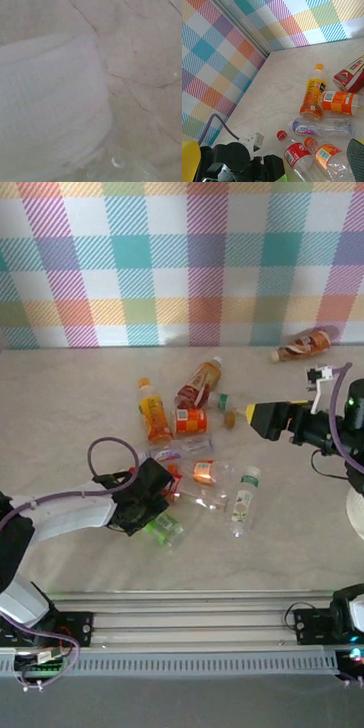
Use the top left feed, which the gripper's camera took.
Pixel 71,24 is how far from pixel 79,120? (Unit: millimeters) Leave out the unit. 27
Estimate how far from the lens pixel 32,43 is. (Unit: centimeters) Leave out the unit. 8.8
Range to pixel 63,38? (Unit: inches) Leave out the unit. 3.6
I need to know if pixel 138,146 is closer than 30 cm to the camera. yes
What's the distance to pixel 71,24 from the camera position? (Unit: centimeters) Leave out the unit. 9.1
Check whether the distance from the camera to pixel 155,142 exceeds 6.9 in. no
